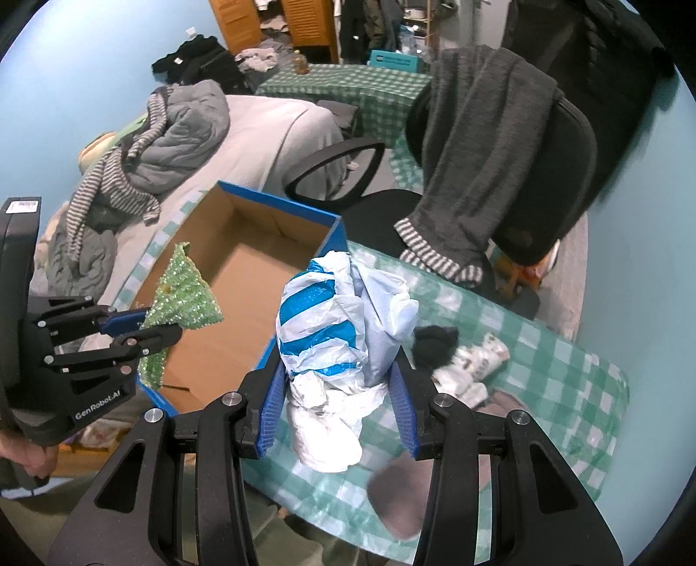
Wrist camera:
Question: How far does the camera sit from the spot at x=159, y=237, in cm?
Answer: roughly 50 cm

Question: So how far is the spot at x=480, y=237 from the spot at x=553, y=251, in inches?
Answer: roughly 15 in

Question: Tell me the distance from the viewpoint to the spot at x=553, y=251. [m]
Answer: roughly 0.65 m

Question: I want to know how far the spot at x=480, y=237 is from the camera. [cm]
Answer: roughly 54 cm

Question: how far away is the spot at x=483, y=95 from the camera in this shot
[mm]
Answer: roughly 371 mm

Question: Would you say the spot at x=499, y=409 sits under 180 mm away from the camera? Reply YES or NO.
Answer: NO

